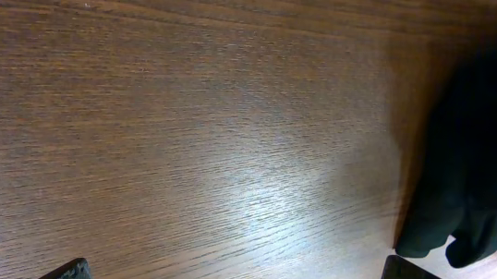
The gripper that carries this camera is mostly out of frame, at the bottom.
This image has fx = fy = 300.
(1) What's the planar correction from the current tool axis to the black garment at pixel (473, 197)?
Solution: right by 20.6 cm; down by 6.6 cm
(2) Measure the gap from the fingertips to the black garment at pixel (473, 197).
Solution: ~26.5 cm
